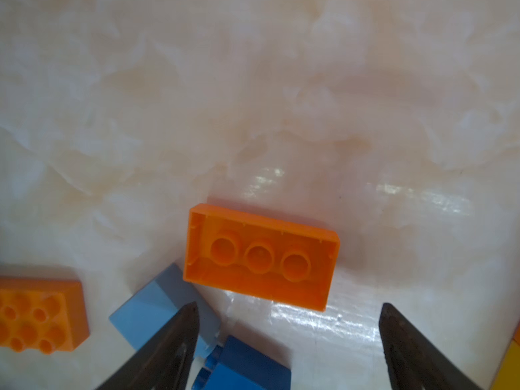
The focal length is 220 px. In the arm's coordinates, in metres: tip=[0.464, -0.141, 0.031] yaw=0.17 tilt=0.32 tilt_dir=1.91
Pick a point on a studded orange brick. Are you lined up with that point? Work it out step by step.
Studded orange brick: pixel (25, 315)
Where the gripper would land: (289, 308)
Gap right in the picture ≈ -0.136 m
Gap up in the picture ≈ -0.013 m
Picture right, in the arm's axes = (cos(yaw), sin(yaw)) = (cos(0.17), sin(0.17)) = (0.986, 0.169)
Picture up, in the arm's axes = (-sin(yaw), cos(yaw)) = (-0.169, 0.986)
Move = gap right × picture right + gap up × picture up = -0.136 × (0.986, 0.169) + (-0.013) × (-0.169, 0.986) = (-0.132, -0.036) m
Goal = tip + move = (0.464, -0.141) + (-0.132, -0.036) = (0.332, -0.177) m
Distance to move = √((-0.132)² + (-0.036)²) = 0.137 m
Lined up (within 0.02 m)? 0.137 ≥ 0.02, so no
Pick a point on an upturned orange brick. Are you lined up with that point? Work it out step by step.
Upturned orange brick: pixel (262, 259)
Where the gripper would land: (289, 308)
Gap right in the picture ≈ -0.013 m
Gap up in the picture ≈ 0.019 m
Picture right, in the arm's axes = (cos(yaw), sin(yaw)) = (cos(0.17), sin(0.17)) = (0.986, 0.169)
Picture up, in the arm's axes = (-sin(yaw), cos(yaw)) = (-0.169, 0.986)
Move = gap right × picture right + gap up × picture up = -0.013 × (0.986, 0.169) + 0.019 × (-0.169, 0.986) = (-0.016, 0.017) m
Goal = tip + move = (0.464, -0.141) + (-0.016, 0.017) = (0.448, -0.124) m
Distance to move = √((-0.016)² + 0.017²) = 0.023 m
Lined up (within 0.02 m)? 0.023 ≥ 0.02, so no
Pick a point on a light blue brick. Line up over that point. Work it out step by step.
Light blue brick: pixel (153, 310)
Where the gripper would land: (289, 308)
Gap right in the picture ≈ -0.062 m
Gap up in the picture ≈ -0.003 m
Picture right, in the arm's axes = (cos(yaw), sin(yaw)) = (cos(0.17), sin(0.17)) = (0.986, 0.169)
Picture up, in the arm's axes = (-sin(yaw), cos(yaw)) = (-0.169, 0.986)
Move = gap right × picture right + gap up × picture up = -0.062 × (0.986, 0.169) + (-0.003) × (-0.169, 0.986) = (-0.061, -0.013) m
Goal = tip + move = (0.464, -0.141) + (-0.061, -0.013) = (0.403, -0.154) m
Distance to move = √((-0.061)² + (-0.013)²) = 0.062 m
Lined up before moving (within 0.02 m)? 0.062 ≥ 0.02, so no
